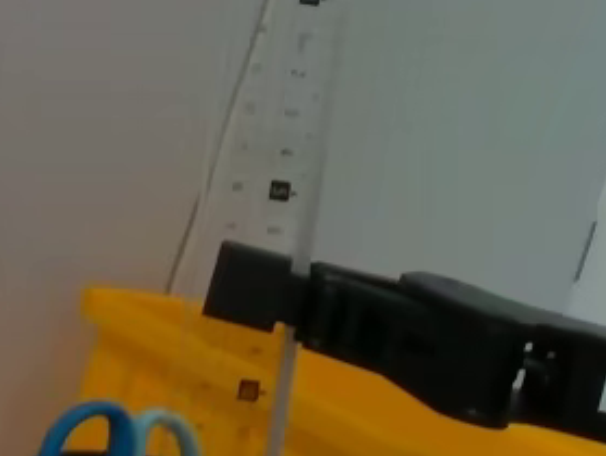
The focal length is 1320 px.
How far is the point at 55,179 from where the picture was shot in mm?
519

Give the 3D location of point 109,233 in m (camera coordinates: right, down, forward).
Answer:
(-0.077, 0.002, 0.549)

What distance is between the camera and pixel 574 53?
80.4 cm

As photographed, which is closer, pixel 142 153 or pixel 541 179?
pixel 142 153

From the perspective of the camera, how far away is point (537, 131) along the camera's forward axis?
797 mm

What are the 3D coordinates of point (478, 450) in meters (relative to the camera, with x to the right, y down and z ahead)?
(0.072, 0.092, 0.549)

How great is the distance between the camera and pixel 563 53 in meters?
0.794

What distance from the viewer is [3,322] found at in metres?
0.523

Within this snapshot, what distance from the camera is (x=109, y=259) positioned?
1.820 feet

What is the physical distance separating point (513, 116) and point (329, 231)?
0.552ft

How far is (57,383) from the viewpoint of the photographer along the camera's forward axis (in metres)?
0.554

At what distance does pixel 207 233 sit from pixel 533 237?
1.008 ft

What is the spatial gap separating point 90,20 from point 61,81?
0.083 feet

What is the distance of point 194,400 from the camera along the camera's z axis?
1.586ft

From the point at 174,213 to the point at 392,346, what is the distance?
23.4cm
